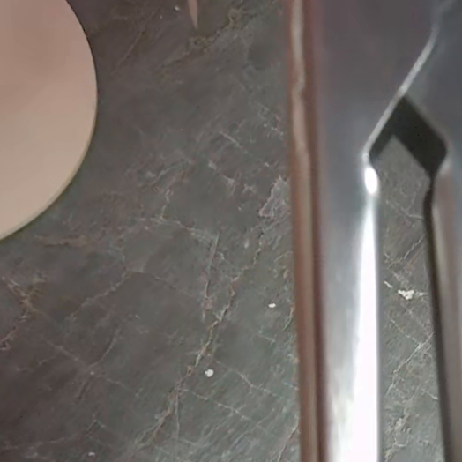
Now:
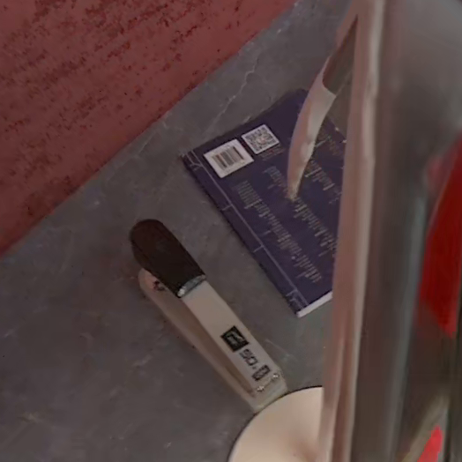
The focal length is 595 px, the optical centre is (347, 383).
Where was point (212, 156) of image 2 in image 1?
out of view
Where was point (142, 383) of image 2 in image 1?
out of view
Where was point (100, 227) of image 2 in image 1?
out of view
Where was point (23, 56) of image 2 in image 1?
out of view
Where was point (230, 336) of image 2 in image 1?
out of view
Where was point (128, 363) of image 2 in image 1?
out of view
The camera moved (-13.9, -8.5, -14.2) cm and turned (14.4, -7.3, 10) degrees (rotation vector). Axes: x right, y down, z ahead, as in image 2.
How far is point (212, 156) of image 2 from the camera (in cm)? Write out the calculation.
In image 1: out of view, so can't triangulate
Depth ≈ 52.6 cm
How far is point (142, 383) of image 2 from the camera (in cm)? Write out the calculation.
In image 1: out of view, so can't triangulate
Depth ≈ 44.2 cm
